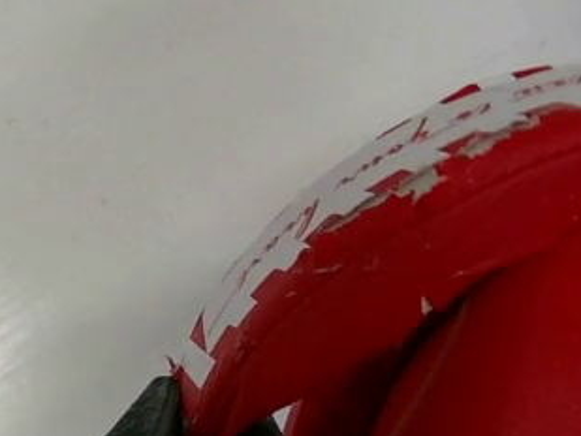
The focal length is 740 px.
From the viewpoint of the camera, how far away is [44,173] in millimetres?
321

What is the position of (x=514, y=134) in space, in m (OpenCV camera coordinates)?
(0.031, -0.011, 0.106)

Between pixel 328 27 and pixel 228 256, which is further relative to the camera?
pixel 328 27

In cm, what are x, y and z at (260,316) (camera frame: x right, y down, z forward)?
(-0.5, 1.5, 11.3)

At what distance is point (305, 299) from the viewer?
109 mm

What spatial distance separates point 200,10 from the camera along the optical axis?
0.36 m

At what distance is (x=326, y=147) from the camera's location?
0.37 metres

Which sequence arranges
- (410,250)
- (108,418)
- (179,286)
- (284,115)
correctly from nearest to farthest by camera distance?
1. (410,250)
2. (108,418)
3. (179,286)
4. (284,115)

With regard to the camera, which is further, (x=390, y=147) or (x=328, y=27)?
(x=328, y=27)

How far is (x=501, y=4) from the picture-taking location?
415 mm

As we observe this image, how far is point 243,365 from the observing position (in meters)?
0.11

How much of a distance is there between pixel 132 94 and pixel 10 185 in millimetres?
69

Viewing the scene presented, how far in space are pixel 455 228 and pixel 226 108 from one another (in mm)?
260

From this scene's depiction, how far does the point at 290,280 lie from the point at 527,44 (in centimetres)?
34.3

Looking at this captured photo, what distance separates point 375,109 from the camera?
37.9cm

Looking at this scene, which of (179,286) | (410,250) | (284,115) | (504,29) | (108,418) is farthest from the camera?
(504,29)

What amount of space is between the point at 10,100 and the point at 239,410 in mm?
251

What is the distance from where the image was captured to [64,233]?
31.9 cm

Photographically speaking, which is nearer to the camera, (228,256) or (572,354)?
(572,354)

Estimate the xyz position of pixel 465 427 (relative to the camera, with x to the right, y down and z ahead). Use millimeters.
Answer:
(27, 32, 111)

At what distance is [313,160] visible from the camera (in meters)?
0.36

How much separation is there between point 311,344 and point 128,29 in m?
0.27

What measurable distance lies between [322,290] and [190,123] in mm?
250
